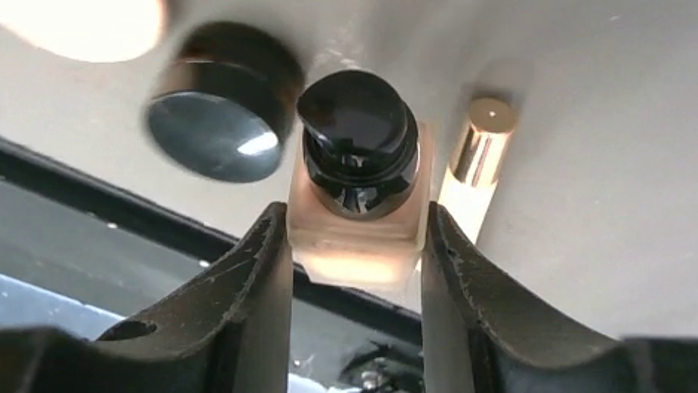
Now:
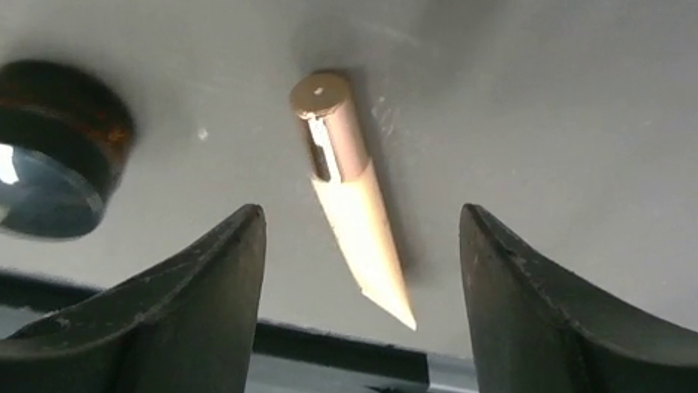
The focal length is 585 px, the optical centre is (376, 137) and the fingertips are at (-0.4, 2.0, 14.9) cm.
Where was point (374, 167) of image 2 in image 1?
[498, 180]
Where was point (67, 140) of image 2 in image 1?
[262, 97]
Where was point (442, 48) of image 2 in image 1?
[594, 100]
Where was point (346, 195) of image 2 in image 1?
[467, 195]
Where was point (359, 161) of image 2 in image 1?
[493, 175]
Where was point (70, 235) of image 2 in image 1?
[247, 180]
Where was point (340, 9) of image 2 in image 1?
[530, 57]
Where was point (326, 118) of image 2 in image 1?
[490, 138]
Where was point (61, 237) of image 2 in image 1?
[240, 181]
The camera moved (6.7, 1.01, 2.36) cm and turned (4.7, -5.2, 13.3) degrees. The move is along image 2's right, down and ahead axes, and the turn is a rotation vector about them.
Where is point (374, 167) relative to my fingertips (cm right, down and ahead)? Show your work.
Match in image 1: (498, 180)
Lens distortion: small
Without the rotation = (498, 180) rotated by (-4.7, 5.2, -13.3) degrees = (568, 193)
Parallax in x = 568 − 374 = 194 px
Pixels from centre = 568 − 376 = 192 px
Depth = (focal length × move right − pixels from centre × move ahead) / parallax = (585 × 6.7 − 192 × 2.36) / 194 = (3919.5 − 453.12) / 194 = 3466.38 / 194 = 17.9 cm
Right of the camera = (x − centre x) × depth / focal length = (374 − 376) × 17.9 / 585 = -0.1 cm
Down from the camera = (y − centre y) × depth / focal length = (167 − 137) × 17.9 / 585 = 0.9 cm
Offset = (right, down, depth) − fingertips = (-0.1, 0.9, 17.9) − (-0.4, 2.0, 14.9) = (0.3, -1.1, 3.0) cm
Between the fingers? no
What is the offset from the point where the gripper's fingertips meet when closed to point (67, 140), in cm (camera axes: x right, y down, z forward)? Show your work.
Match in image 1: (262, 97)
Lens distortion: small
Without the rotation = (262, 97) rotated by (-4.7, 5.2, -13.3) degrees = (315, 166)
Parallax in x = 315 − 67 = 248 px
Pixels from centre = 315 − 376 = -61 px
Depth = (focal length × move right − pixels from centre × move ahead) / parallax = (585 × 6.7 − (-61) × 2.36) / 248 = (3919.5 − (-143.96)) / 248 = 4063.46 / 248 = 16.4 cm
Right of the camera = (x − centre x) × depth / focal length = (67 − 376) × 16.4 / 585 = -8.7 cm
Down from the camera = (y − centre y) × depth / focal length = (140 − 137) × 16.4 / 585 = 0.1 cm
Offset = (right, down, depth) − fingertips = (-8.7, 0.1, 16.4) − (-0.4, 2.0, 14.9) = (-8.3, -1.9, 1.5) cm
Between the fingers? no
